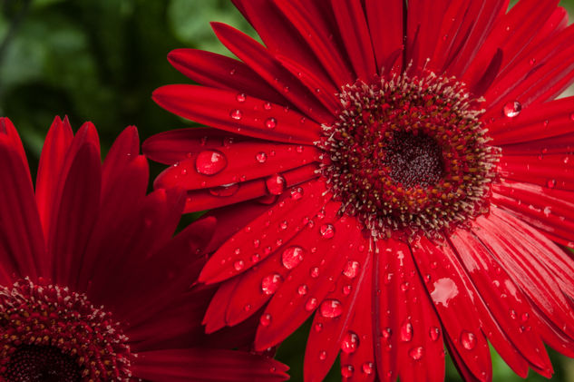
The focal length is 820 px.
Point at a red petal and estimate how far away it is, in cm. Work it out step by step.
Position in the image: (237, 114)
Opposite edges: (153, 93), (318, 134)
Size in the image = sqrt((318 - 153)^2 + (134 - 93)^2) = 170 px
Physical size ≈ 2.8 cm
Depth = focal length * physical size / size in the image = 820 * 2.8 / 170 = 13.5 cm
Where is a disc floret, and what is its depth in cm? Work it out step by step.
Position in the image: (409, 154)
Opposite edges: (324, 132), (492, 176)
Size in the image = sqrt((492 - 324)^2 + (176 - 132)^2) = 174 px
Physical size ≈ 3.5 cm
Depth = focal length * physical size / size in the image = 820 * 3.5 / 174 = 16.5 cm
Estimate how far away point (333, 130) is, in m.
0.150
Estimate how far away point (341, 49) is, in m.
0.143
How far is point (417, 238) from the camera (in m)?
0.157
